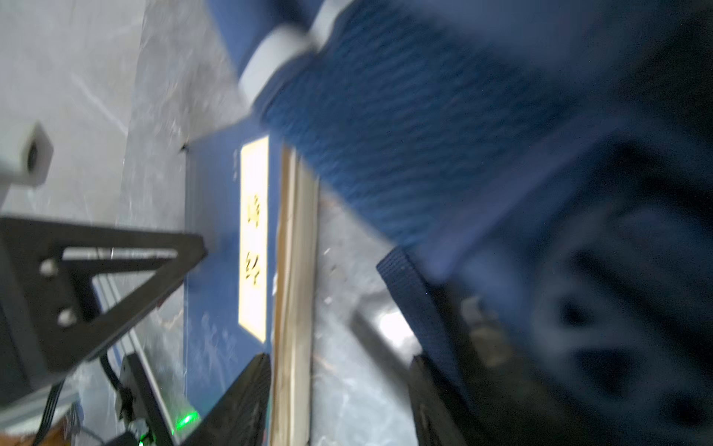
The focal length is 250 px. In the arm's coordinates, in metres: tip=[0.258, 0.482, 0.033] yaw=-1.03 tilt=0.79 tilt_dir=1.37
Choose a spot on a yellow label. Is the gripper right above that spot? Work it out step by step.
Yellow label: pixel (253, 154)
Going straight down, the gripper lands at: (365, 346)
Gap right in the picture ~ -0.064 m
Gap up in the picture ~ 0.088 m
Picture right, in the arm's axes = (cos(yaw), sin(yaw)) = (cos(-1.03), sin(-1.03)) = (0.515, -0.857)
Picture up, in the arm's axes = (-sin(yaw), cos(yaw)) = (0.857, 0.515)
Move = gap right * picture right + gap up * picture up = -0.064 * (0.515, -0.857) + 0.088 * (0.857, 0.515) = (0.042, 0.100) m
Goal = tip + move = (0.258, 0.482) + (0.042, 0.100) = (0.300, 0.582) m
Distance to move = sqrt(0.042**2 + 0.100**2) = 0.108 m
Lined up (within 0.02 m)? 0.108 >= 0.02, so no
